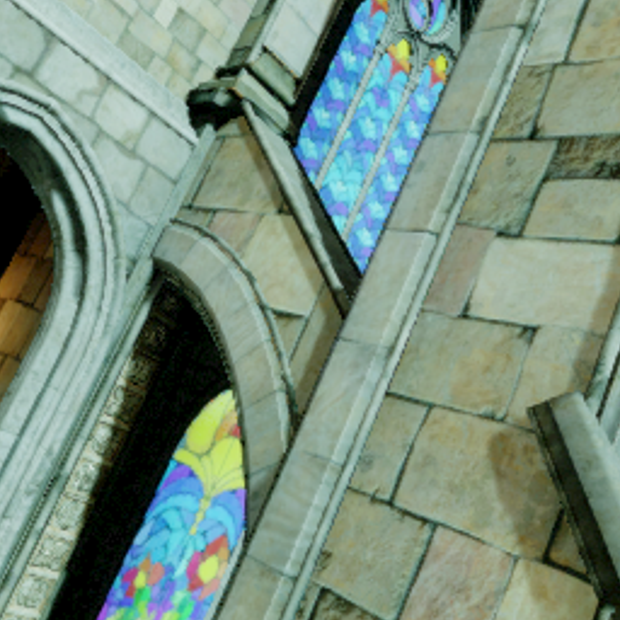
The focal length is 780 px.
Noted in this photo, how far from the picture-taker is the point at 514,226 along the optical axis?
17.2 ft

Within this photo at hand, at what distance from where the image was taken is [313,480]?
527cm

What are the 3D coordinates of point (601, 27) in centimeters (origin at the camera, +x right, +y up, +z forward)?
(208, 201, 552)

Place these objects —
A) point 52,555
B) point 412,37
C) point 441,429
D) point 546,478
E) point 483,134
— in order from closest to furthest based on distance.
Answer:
point 546,478
point 441,429
point 483,134
point 52,555
point 412,37

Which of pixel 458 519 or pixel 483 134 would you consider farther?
pixel 483 134

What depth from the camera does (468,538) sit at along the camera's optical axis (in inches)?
175

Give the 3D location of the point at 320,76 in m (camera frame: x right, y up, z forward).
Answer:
(0.14, 2.94, 9.77)

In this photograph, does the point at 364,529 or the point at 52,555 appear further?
the point at 52,555

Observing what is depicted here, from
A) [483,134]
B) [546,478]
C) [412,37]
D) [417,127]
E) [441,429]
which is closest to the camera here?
[546,478]

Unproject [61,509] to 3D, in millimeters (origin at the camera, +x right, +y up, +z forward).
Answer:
(-2425, -1956, 7575)

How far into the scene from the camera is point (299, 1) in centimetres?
890

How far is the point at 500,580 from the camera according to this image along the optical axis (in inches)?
166

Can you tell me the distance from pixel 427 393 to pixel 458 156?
72.8 inches

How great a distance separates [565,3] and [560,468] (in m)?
3.62

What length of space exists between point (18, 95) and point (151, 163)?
1.50 meters

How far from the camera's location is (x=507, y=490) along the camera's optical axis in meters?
4.43

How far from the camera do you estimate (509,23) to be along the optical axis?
19.8ft

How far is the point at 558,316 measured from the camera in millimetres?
4718

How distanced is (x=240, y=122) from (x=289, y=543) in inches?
186

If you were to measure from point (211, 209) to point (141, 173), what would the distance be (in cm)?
85

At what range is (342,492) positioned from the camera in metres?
5.12

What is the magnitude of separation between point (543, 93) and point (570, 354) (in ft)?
6.93

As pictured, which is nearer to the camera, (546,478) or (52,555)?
(546,478)
